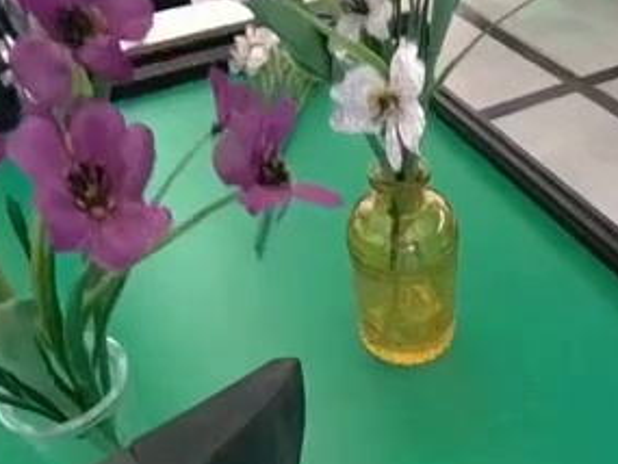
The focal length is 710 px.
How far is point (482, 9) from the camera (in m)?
3.19
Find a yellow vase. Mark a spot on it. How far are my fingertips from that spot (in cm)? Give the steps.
Where the fingertips would meet: pixel (484, 393), depth ≈ 10.9 cm
Yellow vase: pixel (402, 228), depth ≈ 38.7 cm
Ahead = object depth − fingertip depth = 38.7 − 10.9 = 27.8 cm
Right of the fingertips ≈ -1.8 cm
Down from the fingertips ≈ -4.3 cm
Total distance = √(ahead² + right² + down²) = √(27.8² + (-1.8)² + (-4.3)²) = 28.2 cm
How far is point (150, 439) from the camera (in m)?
0.08
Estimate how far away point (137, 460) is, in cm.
7.2
